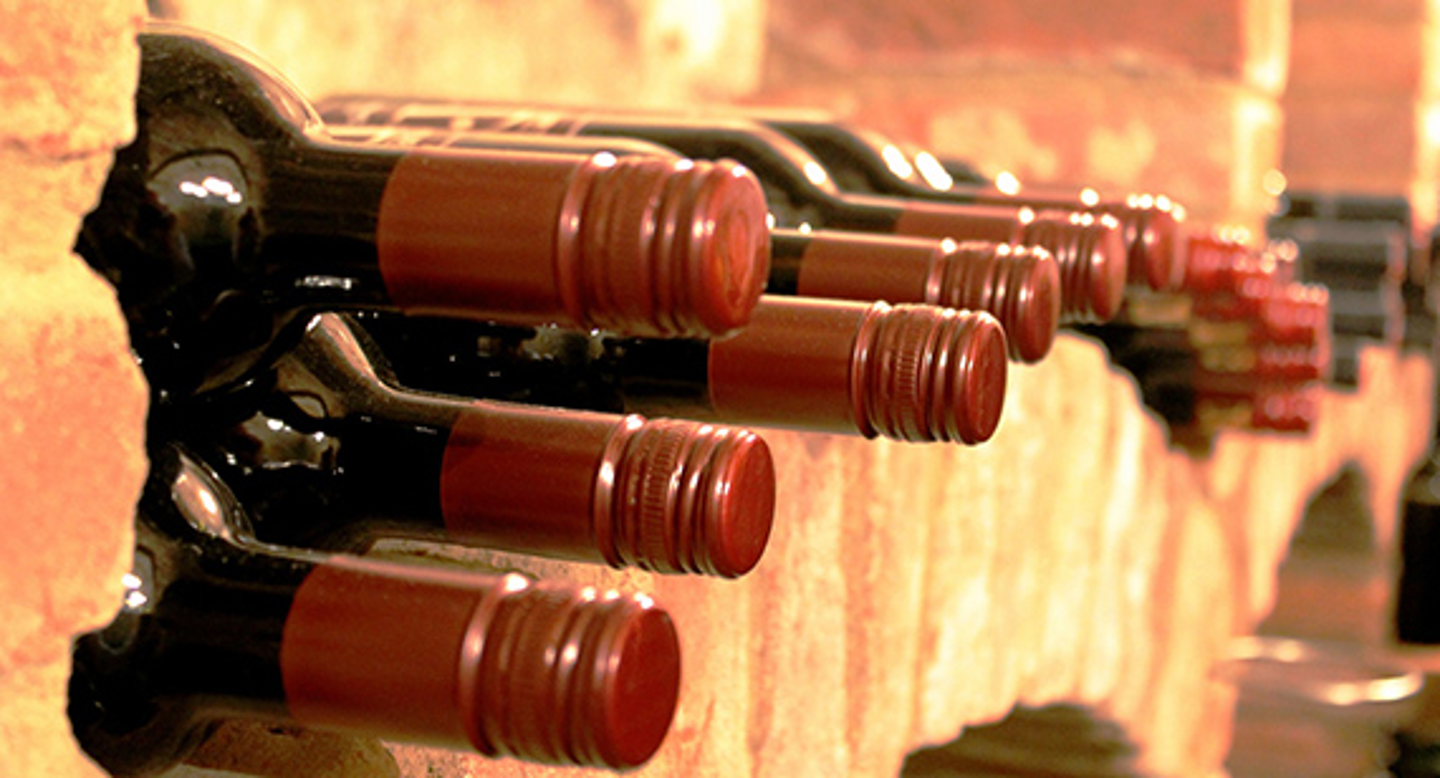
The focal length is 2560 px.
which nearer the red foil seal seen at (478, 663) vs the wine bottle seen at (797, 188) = the red foil seal
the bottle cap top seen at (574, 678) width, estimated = 30 mm
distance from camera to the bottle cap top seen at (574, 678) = 420 mm
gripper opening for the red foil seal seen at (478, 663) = 28 mm
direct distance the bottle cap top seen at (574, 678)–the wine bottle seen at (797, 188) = 276 mm
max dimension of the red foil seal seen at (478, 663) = 65 mm
